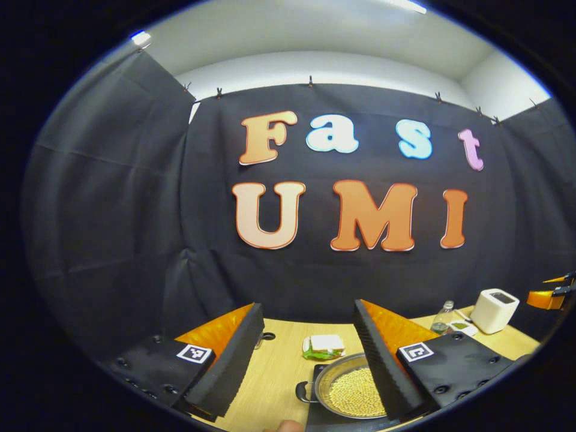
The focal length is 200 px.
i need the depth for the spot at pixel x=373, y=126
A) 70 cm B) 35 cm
A
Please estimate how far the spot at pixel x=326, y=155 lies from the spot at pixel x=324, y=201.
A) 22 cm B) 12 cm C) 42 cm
A
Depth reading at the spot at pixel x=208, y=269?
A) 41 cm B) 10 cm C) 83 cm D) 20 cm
C
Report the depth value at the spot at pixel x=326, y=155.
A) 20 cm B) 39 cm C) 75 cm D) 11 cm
C
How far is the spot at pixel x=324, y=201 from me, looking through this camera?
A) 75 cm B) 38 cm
A
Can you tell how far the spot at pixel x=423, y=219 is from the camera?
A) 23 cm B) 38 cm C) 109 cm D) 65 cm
D
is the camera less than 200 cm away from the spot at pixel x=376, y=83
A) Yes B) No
A
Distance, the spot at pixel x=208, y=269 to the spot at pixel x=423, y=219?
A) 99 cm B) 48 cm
A
